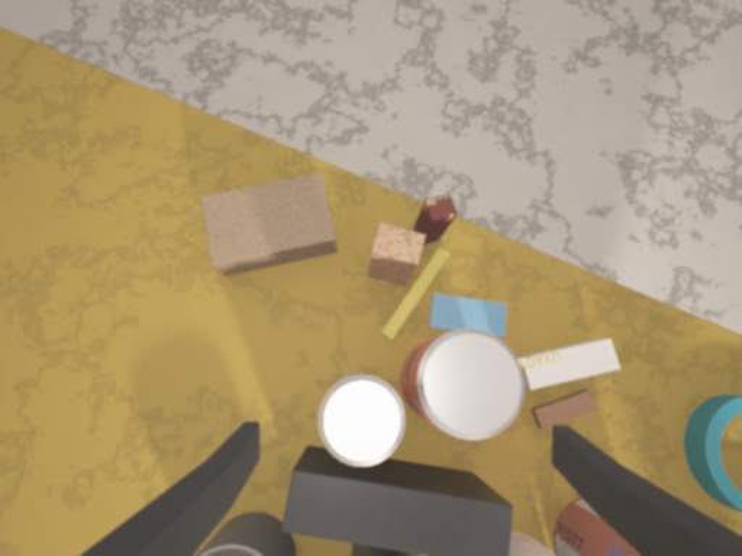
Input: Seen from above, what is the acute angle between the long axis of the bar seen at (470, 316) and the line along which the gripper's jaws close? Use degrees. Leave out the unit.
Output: 7
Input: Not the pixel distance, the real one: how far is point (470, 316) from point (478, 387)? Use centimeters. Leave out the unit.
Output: 12.5
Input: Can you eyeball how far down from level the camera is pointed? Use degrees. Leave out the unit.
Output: 77
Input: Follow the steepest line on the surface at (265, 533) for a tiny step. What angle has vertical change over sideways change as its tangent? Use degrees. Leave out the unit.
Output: 89
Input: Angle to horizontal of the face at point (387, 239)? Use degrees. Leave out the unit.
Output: 0
